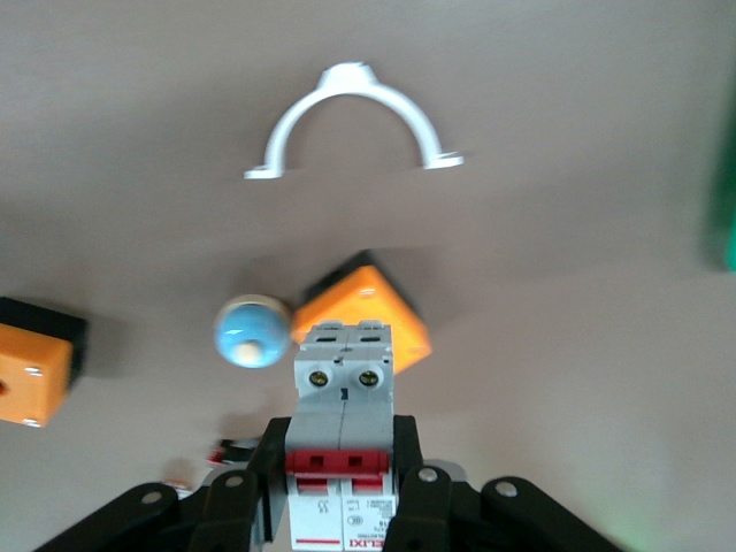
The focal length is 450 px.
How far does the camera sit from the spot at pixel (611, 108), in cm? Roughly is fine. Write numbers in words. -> thirty-two centimetres
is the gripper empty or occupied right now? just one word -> occupied
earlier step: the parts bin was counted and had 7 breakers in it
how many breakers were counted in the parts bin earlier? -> there were 7 breakers in the parts bin.
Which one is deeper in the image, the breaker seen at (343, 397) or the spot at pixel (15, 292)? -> the spot at pixel (15, 292)
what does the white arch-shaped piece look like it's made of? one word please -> plastic
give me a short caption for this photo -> gripper holding a circuit breaker
